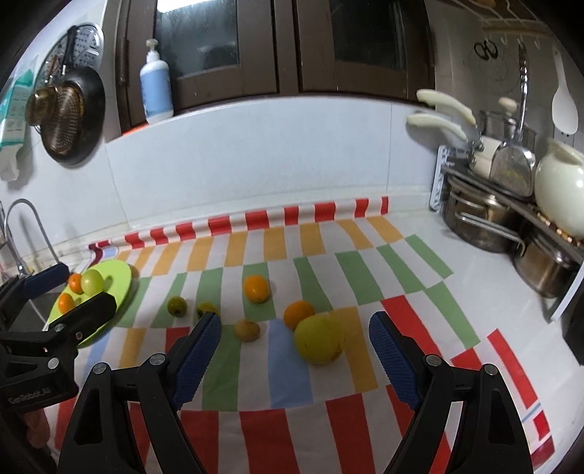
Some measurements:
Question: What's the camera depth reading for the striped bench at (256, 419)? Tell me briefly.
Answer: The striped bench at (256, 419) sits 0.158 m from the camera.

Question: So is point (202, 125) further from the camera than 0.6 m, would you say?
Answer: no

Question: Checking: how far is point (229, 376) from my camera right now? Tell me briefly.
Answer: The image puts point (229, 376) at a depth of 0.197 m.

